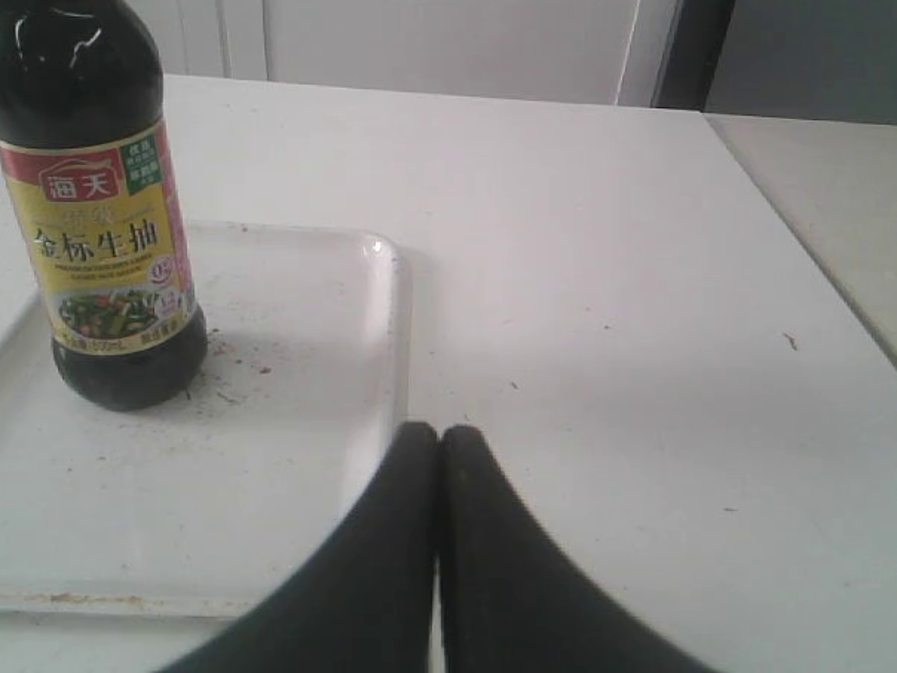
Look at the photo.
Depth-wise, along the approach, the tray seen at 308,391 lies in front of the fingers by 21.7 cm.
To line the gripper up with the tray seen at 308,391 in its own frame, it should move 6.1 cm to the left and 10.3 cm down.
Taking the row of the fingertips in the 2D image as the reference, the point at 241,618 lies below it.
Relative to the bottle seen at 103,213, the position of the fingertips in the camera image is lower.
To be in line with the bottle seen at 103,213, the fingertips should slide 12.9 cm to the left.
